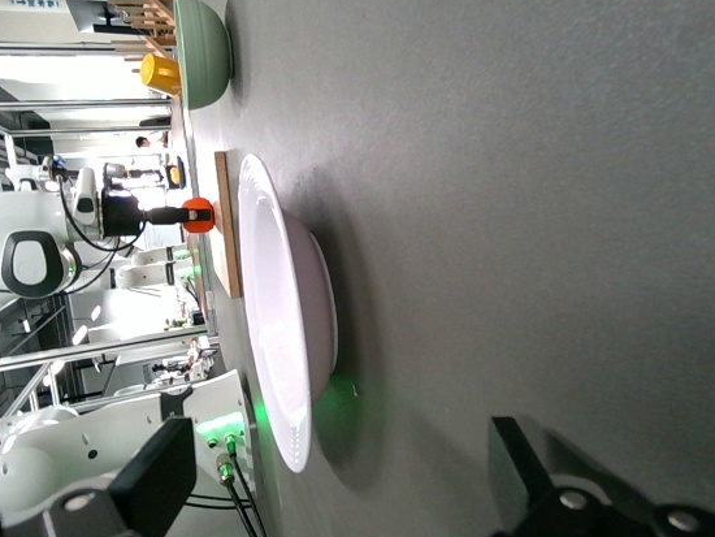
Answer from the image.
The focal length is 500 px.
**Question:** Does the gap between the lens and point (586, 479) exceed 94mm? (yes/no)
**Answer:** Yes

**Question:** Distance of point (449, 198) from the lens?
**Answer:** Approximately 174mm

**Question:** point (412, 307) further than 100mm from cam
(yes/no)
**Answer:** Yes

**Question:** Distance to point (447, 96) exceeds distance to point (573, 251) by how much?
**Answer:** Approximately 43mm

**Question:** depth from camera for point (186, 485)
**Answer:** Approximately 147mm

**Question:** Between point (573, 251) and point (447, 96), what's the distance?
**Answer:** Approximately 73mm

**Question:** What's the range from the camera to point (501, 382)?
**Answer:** Approximately 160mm

